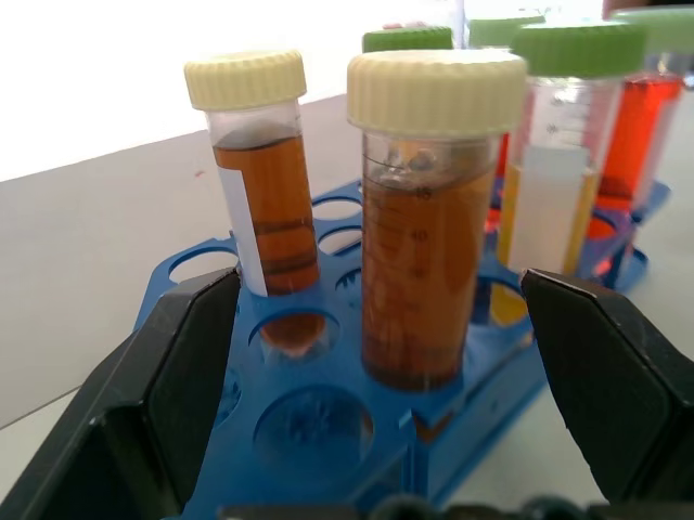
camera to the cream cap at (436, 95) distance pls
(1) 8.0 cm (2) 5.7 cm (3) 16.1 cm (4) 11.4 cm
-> 1
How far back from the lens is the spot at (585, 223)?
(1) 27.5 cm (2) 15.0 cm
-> 2
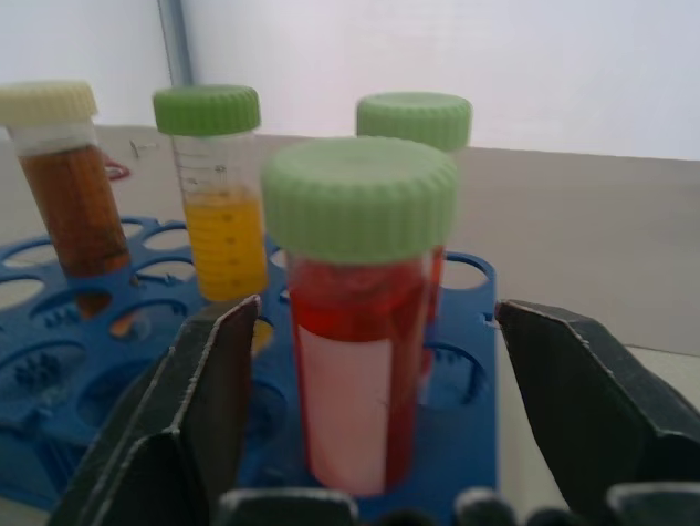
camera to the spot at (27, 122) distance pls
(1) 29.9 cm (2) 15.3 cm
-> 2
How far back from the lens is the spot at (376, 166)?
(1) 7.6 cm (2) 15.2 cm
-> 1
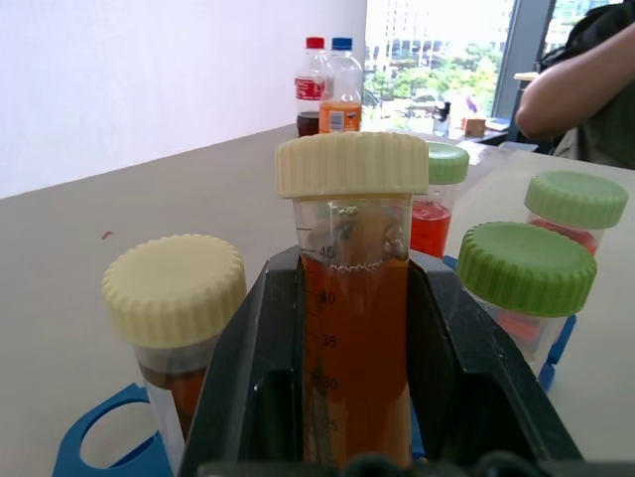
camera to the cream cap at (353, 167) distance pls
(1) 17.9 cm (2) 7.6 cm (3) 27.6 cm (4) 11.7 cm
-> 2
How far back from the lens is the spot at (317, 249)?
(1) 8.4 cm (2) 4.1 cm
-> 1
